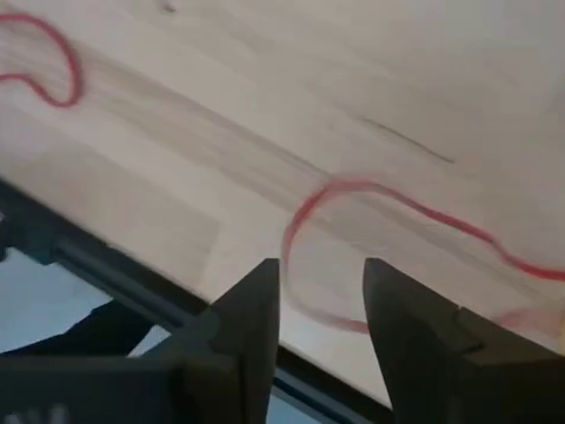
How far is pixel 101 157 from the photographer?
191 millimetres

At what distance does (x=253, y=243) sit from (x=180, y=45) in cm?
9.1

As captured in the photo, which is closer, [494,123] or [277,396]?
[494,123]

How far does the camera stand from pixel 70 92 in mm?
183

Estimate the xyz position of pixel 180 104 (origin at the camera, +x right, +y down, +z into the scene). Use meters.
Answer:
(-0.044, -0.047, 0.166)

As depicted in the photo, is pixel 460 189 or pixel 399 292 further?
pixel 460 189

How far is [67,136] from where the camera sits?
193 mm

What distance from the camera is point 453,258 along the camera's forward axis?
15.2 cm

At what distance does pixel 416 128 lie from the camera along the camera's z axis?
0.139 meters

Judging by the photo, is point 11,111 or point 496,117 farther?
point 11,111

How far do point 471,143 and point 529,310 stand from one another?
73 millimetres

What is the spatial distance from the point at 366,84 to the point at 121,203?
134 mm

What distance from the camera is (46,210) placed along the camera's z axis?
8.53 inches

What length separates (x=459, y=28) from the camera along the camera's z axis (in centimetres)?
12.4

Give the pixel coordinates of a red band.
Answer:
(390, 236)

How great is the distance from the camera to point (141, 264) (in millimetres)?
210

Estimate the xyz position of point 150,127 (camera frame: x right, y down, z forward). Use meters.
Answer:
(-0.060, -0.038, 0.176)

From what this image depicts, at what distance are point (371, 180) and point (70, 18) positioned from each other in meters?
0.149
